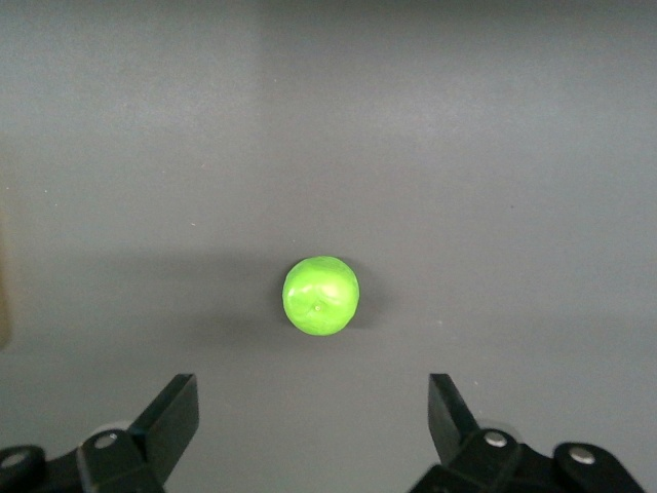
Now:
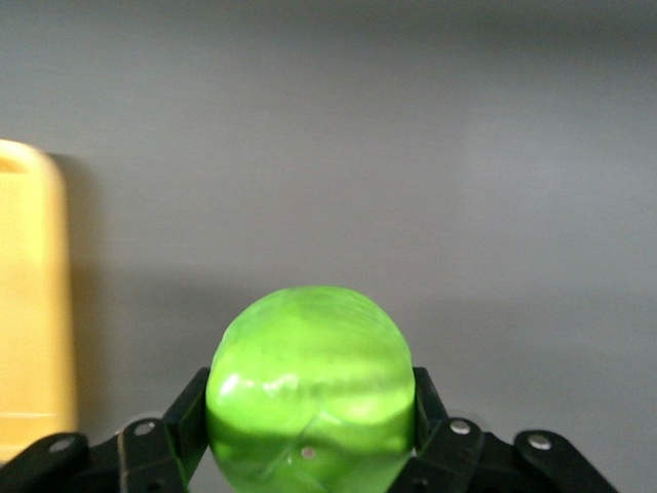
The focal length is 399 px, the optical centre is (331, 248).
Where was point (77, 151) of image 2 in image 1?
out of view
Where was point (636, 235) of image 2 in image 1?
[403, 166]
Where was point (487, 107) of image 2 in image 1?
[270, 66]
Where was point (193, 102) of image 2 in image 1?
[41, 75]
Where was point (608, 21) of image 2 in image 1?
out of view
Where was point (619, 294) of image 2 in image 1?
[394, 215]
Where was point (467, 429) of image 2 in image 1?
on the gripper
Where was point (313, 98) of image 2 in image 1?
[133, 67]
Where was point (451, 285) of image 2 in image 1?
[258, 213]
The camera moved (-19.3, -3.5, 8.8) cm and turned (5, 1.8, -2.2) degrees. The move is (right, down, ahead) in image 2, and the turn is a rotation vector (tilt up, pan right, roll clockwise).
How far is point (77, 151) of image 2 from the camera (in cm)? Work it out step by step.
Match in image 1: out of view, so can't triangulate
Depth: about 32.9 cm
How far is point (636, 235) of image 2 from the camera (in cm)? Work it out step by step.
Match in image 1: (403, 166)
Lens distortion: small
Corrected for the turn = (403, 166) rotated by (-5, -1.8, 2.2) degrees = (392, 205)
Shift in x = 392 - 636 = -244 px
Pixels from centre = 392 - 331 = 61 px
Depth = (focal length * move right - pixels from centre * move ahead) / shift = (399 * (-19.3) - 61 * 8.8) / (-244) = (-7700.7 - 536.8) / (-244) = -8237.5 / (-244) = 33.8 cm
